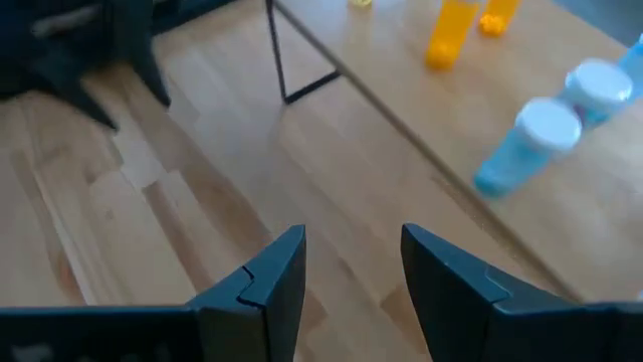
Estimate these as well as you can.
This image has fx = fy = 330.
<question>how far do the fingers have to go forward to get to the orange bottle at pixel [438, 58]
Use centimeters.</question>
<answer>15.8cm</answer>
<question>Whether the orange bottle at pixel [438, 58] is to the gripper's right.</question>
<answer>yes</answer>
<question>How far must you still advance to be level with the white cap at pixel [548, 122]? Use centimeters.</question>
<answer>5.1cm</answer>
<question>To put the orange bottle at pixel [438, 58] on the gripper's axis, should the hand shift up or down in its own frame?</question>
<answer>up</answer>
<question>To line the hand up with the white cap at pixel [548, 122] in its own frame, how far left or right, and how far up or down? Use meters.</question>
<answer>right by 0.089m, then up by 0.029m</answer>
